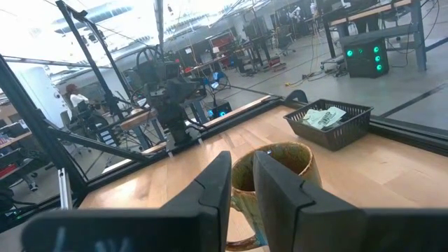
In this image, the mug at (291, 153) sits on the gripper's right.
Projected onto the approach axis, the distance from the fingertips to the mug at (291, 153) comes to 0.160 metres.
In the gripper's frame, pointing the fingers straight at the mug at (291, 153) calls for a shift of 0.076 metres right and 0.080 metres down.
